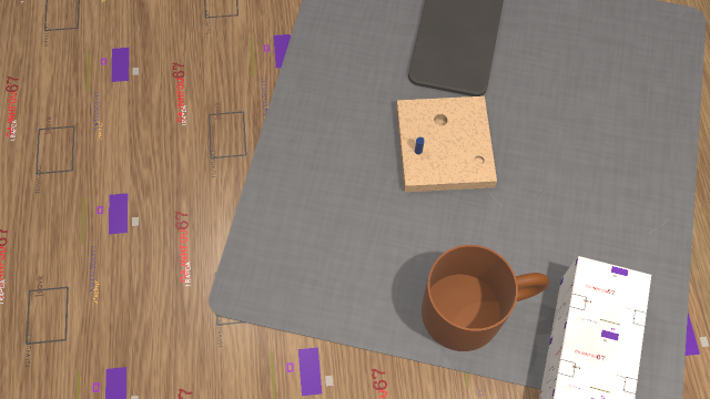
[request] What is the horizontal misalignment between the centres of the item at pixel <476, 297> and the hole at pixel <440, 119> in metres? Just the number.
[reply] 0.180
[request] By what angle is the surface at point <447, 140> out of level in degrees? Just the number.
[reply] 0
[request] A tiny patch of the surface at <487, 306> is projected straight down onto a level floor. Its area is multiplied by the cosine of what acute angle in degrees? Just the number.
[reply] 0
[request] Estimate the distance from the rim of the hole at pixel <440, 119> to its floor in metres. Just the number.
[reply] 0.009
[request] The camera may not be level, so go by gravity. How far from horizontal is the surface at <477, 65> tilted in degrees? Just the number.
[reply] 0
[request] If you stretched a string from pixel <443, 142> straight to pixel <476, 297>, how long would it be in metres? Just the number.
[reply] 0.147
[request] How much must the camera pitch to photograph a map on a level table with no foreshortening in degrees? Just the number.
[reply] 24
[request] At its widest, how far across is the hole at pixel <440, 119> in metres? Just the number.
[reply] 0.013
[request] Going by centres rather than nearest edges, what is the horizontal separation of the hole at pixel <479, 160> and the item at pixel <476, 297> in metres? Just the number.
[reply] 0.140
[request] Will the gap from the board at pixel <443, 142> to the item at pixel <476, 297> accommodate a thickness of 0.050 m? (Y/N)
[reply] Y
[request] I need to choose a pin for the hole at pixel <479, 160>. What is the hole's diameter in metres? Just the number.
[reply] 0.009
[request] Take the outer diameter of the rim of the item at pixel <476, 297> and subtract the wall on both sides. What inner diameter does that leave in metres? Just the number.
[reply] 0.067
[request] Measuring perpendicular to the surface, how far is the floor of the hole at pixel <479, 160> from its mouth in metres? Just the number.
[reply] 0.004
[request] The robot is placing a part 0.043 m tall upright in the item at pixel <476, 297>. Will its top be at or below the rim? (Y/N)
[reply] Y
